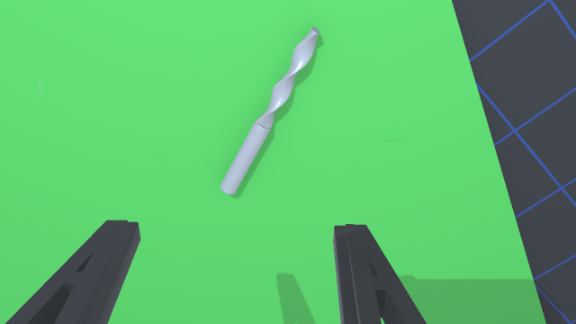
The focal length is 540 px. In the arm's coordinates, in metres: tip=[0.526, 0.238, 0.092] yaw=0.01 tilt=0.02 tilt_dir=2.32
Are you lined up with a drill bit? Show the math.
Drill bit: pixel (267, 117)
Going straight down, the gripper lands at: (263, 81)
Offset right in the image: about 0.002 m
Offset up in the image: about -0.011 m
Image right, in the arm's axes = (cos(yaw), sin(yaw)) = (cos(0.01), sin(0.01)) = (1.000, 0.010)
Image up, in the arm's axes = (-sin(yaw), cos(yaw)) = (-0.010, 1.000)
Move = offset right * image right + offset up * image up = 0.002 * (1.000, 0.010) + (-0.011) * (-0.010, 1.000) = (0.002, -0.011) m
New position = tip + move = (0.526, 0.238) + (0.002, -0.011) = (0.528, 0.227) m
Distance to move = sqrt(0.002^2 + (-0.011)^2) = 0.011 m
Lined up (within 0.02 m)? 0.011 < 0.02, so yes
